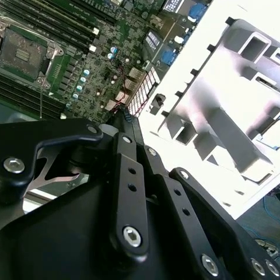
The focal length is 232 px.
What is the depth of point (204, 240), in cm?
7.7
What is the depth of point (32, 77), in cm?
34.1
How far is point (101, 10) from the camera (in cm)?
29.4
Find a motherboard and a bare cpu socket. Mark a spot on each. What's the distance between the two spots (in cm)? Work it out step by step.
Motherboard: pixel (96, 65), depth ≈ 33.1 cm
Bare cpu socket: pixel (21, 53), depth ≈ 32.4 cm
Difference in the image plane ≈ 10.8 cm
Depth difference = 33.1 - 32.4 = 0.7 cm
Distance = √(difference in the image plane² + depth difference²) = √(10.8² + 0.7²) = 10.8 cm
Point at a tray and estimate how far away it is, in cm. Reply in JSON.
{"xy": [232, 115], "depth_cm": 38.1}
